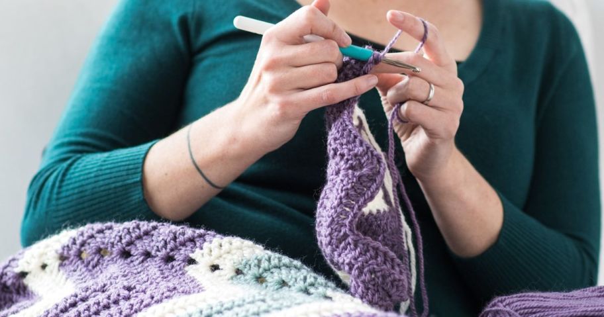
Hey, which is nearer the camera, point column 148, row 12 or point column 421, row 106? point column 421, row 106
Hey, which is nearer the camera, the teal crochet hook or point column 573, row 83? the teal crochet hook
Under 40 centimetres from the camera, point column 450, row 28? (yes/no) no
